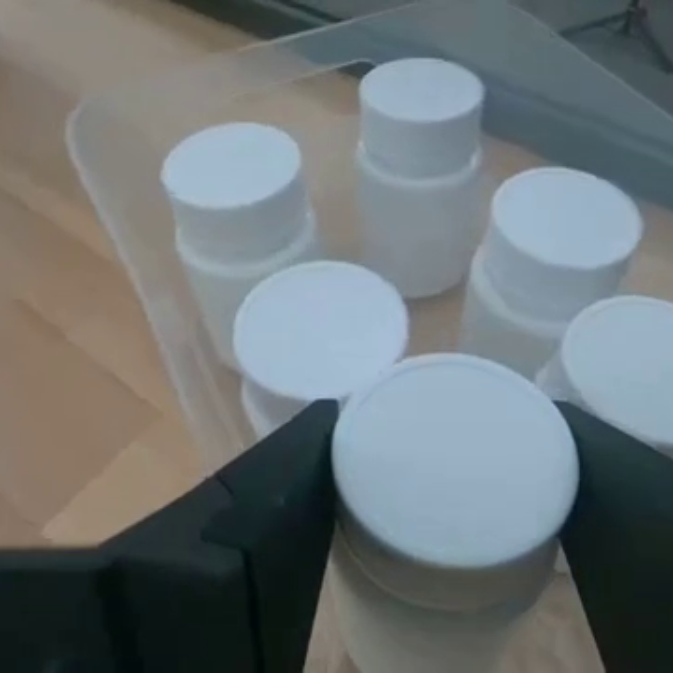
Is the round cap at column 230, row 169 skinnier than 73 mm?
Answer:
Yes
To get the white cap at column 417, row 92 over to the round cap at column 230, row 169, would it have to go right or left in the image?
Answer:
Left
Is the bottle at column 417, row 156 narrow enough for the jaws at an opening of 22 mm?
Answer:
No
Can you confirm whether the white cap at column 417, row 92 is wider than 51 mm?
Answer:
No
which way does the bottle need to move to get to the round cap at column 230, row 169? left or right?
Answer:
Left
